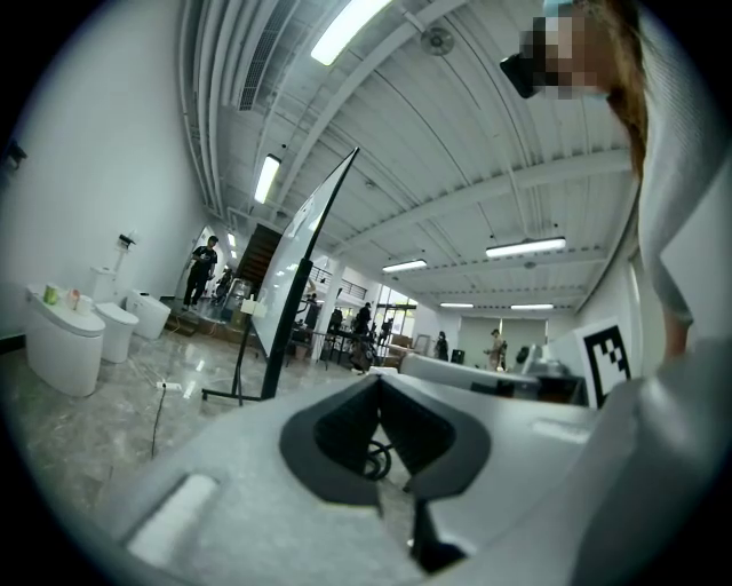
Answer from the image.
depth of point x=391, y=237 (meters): 3.3
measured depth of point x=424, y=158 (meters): 1.6
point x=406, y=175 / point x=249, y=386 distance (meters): 3.1
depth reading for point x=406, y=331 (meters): 4.4
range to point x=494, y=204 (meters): 1.8
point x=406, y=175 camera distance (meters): 1.8
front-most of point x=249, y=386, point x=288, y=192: point x=249, y=386
